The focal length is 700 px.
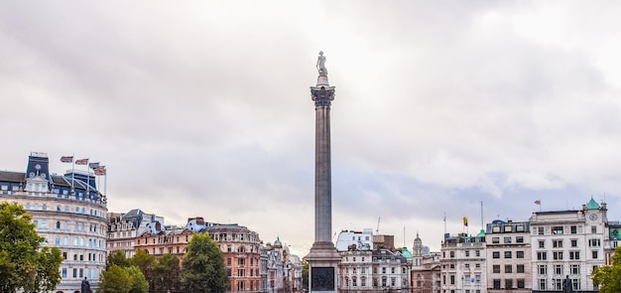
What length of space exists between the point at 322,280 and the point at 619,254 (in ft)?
101

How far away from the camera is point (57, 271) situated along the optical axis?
72125 millimetres

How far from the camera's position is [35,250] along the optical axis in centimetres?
6944

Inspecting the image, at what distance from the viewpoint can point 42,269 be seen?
227 ft

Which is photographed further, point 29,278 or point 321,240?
point 321,240

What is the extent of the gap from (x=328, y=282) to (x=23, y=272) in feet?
101

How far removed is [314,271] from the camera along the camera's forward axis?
7700 centimetres

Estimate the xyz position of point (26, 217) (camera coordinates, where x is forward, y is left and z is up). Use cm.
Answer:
(6812, 2747, -681)

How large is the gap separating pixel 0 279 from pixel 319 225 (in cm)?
3309

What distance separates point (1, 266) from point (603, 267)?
59.6m

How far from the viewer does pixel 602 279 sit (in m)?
73.8

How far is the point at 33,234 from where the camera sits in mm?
68562

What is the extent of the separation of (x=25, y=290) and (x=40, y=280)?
3.45 m

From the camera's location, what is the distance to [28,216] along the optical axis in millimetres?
69250

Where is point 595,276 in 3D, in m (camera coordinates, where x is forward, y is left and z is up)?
(74.69, -30.22, -13.77)

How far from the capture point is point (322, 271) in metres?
77.0

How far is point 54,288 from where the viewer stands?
238 ft

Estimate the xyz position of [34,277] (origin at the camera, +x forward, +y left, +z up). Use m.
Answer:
(68.00, 26.66, -12.63)

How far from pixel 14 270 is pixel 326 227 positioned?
32570mm
